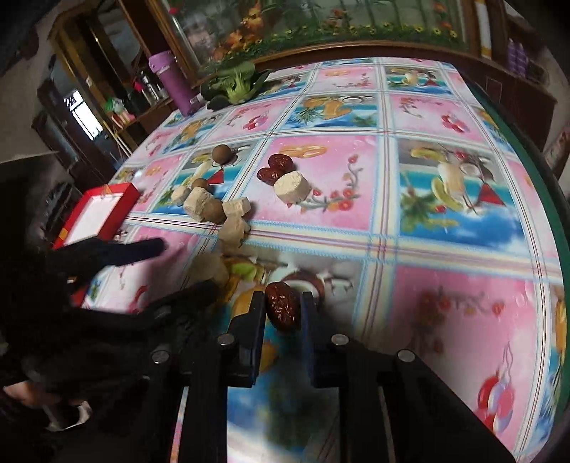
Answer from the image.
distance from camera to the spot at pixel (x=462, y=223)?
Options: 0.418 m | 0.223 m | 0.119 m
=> 0.119 m
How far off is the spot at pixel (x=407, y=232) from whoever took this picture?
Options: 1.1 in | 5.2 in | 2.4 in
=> 5.2 in
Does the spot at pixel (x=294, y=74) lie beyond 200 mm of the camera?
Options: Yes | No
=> Yes
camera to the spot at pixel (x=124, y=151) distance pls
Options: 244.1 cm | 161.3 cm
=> 161.3 cm
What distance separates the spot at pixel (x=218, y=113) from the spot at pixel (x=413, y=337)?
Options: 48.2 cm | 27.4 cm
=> 48.2 cm
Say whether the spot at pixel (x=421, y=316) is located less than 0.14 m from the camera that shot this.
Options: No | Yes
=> Yes
